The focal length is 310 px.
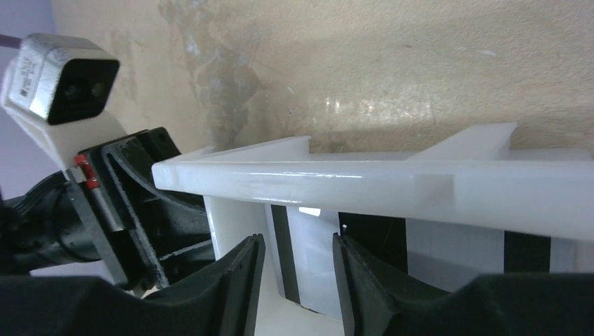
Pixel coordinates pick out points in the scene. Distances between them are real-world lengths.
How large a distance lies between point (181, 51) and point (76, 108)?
115 mm

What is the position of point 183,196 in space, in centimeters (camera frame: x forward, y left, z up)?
(18.6, 7.3, -1.5)

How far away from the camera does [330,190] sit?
0.265 feet

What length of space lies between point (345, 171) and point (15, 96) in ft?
0.612

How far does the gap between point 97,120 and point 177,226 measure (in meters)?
0.086

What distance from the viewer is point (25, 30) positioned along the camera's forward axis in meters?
0.567

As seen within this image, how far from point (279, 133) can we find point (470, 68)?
0.116 m

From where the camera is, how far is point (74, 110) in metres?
0.175

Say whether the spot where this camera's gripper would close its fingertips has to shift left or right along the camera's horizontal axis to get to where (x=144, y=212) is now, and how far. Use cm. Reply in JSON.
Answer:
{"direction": "left", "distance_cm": 9.6}

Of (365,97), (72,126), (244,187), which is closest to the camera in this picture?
(244,187)

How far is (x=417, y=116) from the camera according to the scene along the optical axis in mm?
132

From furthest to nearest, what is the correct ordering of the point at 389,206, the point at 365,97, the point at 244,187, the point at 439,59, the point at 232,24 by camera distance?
the point at 232,24 > the point at 365,97 > the point at 439,59 > the point at 244,187 > the point at 389,206

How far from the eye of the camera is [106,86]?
188mm

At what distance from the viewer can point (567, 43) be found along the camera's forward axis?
0.308 feet

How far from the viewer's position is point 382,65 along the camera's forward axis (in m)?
0.138

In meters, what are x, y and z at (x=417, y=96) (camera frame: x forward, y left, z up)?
(0.130, -0.049, 0.032)

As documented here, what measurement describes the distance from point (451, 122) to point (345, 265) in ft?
0.234

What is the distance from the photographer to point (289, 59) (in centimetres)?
17.6

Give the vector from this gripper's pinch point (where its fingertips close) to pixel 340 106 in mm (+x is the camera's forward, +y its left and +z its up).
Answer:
(11, -21, 61)

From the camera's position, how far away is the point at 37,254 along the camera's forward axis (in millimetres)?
199

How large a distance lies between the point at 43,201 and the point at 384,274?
0.728ft

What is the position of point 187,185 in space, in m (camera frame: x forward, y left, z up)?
(0.118, 0.045, -0.005)

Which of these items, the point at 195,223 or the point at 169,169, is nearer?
the point at 169,169

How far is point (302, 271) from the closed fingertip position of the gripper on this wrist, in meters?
0.023

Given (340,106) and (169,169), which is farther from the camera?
(340,106)

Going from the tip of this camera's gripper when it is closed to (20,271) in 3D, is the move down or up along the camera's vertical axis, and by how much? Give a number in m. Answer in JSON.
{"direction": "down", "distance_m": 0.044}

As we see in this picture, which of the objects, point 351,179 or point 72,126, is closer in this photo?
point 351,179
